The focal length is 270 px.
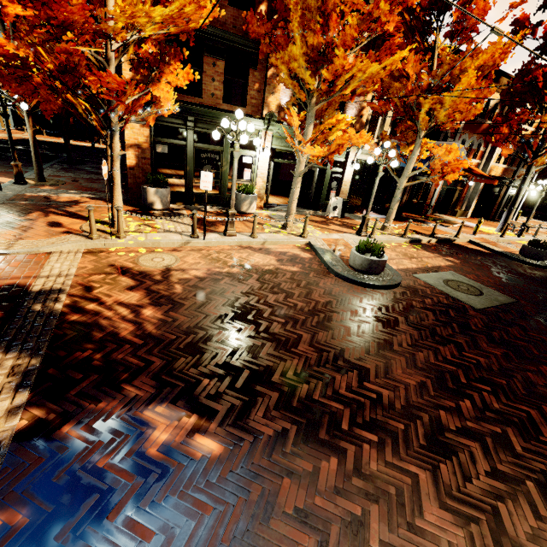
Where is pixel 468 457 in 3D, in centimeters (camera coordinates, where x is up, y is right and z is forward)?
(-220, 233, 326)

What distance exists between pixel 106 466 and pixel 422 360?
4.78 m

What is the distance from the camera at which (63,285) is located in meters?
5.32

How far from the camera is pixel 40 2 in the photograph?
4.29 meters

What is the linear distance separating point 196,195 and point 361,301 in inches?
346

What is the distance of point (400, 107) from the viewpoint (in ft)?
38.3

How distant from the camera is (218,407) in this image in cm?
340

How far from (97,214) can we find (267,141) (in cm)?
751

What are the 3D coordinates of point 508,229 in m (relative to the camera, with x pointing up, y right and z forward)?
(3.18, 17.03, 19.78)

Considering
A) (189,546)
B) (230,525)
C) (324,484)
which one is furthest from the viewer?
(324,484)

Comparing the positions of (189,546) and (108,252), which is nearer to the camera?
(189,546)

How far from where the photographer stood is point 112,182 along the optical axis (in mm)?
7625

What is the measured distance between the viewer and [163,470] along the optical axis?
2684 millimetres

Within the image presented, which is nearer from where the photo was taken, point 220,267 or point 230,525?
point 230,525

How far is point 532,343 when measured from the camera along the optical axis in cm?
590

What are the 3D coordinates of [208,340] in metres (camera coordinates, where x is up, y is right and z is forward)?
(-1.10, -1.07, 4.50)

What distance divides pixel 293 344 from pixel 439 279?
630cm

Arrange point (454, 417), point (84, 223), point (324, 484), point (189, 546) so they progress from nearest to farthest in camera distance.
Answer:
point (189, 546) → point (324, 484) → point (454, 417) → point (84, 223)

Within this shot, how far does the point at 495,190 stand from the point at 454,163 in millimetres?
16723

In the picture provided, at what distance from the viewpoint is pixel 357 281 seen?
286 inches

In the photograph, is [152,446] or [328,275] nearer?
[152,446]

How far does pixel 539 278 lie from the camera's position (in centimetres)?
1033

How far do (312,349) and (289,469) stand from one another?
6.65 feet
